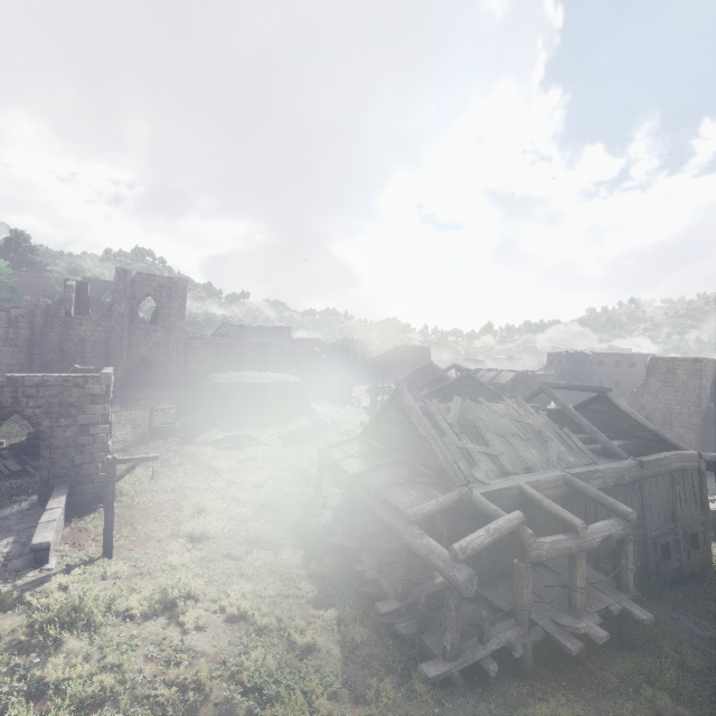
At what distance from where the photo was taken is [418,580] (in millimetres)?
12305

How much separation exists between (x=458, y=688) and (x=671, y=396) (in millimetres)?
38094

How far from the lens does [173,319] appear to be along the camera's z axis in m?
35.0

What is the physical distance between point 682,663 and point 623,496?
5.58m

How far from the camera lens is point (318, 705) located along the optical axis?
300 inches

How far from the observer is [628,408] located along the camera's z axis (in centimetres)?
2042

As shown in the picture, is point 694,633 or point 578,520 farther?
point 694,633

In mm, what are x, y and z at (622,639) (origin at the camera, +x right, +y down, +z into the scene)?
(8638, 9186, 11688)

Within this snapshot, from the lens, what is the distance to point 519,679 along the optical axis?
374 inches

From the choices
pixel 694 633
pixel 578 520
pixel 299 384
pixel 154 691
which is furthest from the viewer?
pixel 299 384

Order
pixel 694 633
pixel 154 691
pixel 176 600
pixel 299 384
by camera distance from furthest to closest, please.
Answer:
pixel 299 384 > pixel 694 633 > pixel 176 600 > pixel 154 691

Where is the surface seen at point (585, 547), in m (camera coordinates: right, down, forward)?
(6.91, 5.76, 10.87)

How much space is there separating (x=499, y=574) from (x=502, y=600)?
48.4 inches

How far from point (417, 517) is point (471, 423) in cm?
578

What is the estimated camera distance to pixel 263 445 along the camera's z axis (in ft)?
83.6

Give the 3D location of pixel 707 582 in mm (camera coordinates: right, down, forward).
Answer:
(16052, 10299, 16438)

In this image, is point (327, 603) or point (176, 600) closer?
point (176, 600)

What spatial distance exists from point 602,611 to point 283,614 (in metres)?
9.76

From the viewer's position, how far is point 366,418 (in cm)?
3697

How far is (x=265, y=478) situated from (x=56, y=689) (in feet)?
44.8

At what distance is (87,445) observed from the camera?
15070mm

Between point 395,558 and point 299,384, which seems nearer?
point 395,558

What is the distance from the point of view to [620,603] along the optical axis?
1123 cm
